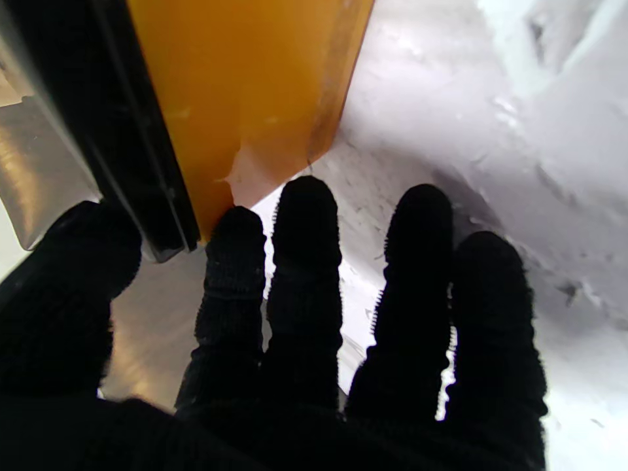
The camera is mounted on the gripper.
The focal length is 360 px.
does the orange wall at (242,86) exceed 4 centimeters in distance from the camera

Yes

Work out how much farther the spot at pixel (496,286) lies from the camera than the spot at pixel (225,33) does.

2.7 centimeters

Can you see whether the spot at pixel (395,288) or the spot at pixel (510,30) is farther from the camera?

The spot at pixel (395,288)

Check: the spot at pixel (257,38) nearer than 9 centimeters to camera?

Yes

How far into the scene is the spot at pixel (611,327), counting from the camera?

9.2 centimeters

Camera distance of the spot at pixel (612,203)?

7.5 centimeters

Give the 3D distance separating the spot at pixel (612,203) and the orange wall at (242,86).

8.0 centimeters

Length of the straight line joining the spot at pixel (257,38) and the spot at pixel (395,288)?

7.2 centimeters

